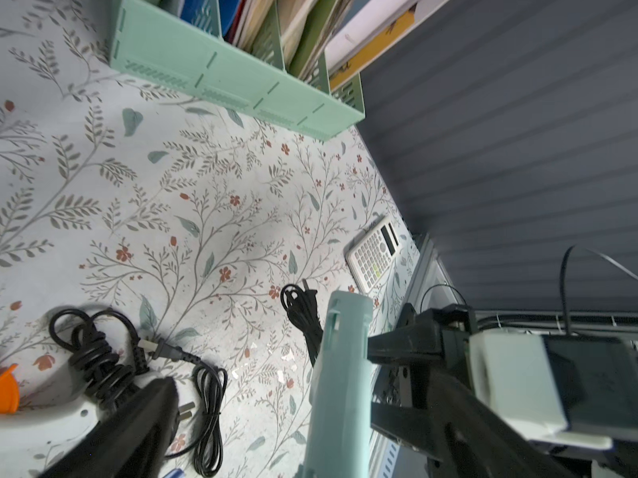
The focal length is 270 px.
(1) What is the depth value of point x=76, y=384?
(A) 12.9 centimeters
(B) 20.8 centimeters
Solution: B
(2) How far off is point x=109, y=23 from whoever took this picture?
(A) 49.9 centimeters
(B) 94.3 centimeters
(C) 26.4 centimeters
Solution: C
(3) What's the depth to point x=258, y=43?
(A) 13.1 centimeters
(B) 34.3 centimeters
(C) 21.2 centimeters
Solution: B
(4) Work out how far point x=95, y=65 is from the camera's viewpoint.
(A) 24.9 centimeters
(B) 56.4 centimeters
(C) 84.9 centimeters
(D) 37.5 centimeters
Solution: A
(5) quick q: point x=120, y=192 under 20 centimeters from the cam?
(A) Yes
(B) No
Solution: B
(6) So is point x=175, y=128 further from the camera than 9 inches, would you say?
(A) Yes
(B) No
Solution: A
